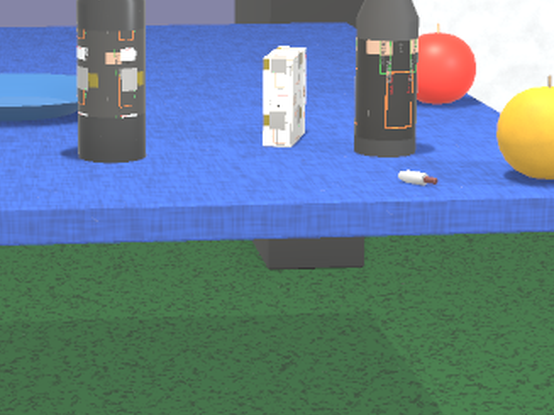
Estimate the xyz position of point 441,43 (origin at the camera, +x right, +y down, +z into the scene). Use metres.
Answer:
(0.169, -0.169, 1.646)

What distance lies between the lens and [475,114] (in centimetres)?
162.4

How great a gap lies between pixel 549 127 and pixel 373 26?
0.190 m

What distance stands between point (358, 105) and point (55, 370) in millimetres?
1455

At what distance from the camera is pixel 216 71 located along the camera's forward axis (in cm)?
188.8

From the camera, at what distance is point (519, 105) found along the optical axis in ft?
4.280

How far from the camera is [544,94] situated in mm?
1303

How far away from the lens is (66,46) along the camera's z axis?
2.098m

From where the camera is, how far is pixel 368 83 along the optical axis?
1399 mm

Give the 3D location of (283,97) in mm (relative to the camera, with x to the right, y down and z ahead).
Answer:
(6, -99, 1436)

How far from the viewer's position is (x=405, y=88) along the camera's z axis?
4.590ft

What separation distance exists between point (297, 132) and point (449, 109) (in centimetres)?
24.2

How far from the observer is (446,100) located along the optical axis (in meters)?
1.662

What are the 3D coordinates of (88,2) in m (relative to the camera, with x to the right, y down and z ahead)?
(-0.160, -0.175, 1.343)

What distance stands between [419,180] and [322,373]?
4.900 ft

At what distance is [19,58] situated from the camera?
1.987 metres
